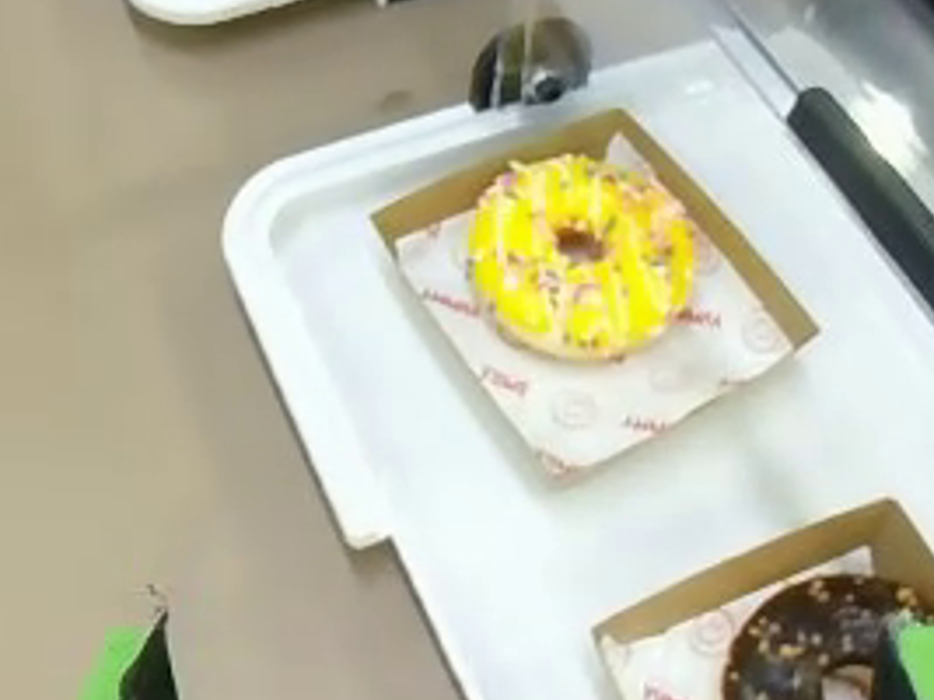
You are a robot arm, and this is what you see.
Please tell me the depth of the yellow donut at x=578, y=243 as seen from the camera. 51.4 cm
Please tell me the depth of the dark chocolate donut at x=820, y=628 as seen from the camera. 42.1 cm
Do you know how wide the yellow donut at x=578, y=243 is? 9.0 cm
